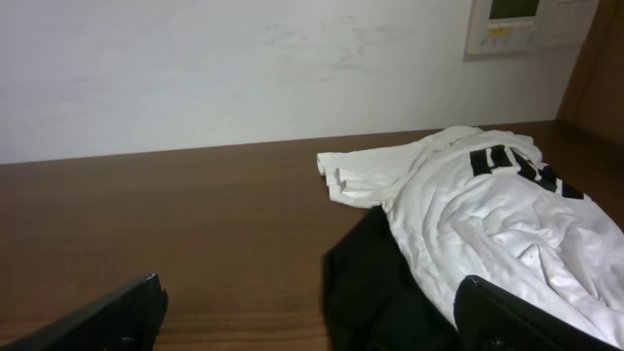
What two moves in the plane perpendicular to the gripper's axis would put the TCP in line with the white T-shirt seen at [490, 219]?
Right by 0.189 m, down by 0.109 m

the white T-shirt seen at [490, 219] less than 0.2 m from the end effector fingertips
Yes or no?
No

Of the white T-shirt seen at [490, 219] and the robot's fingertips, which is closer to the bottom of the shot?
The robot's fingertips

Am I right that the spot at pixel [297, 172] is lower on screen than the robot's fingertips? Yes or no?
No

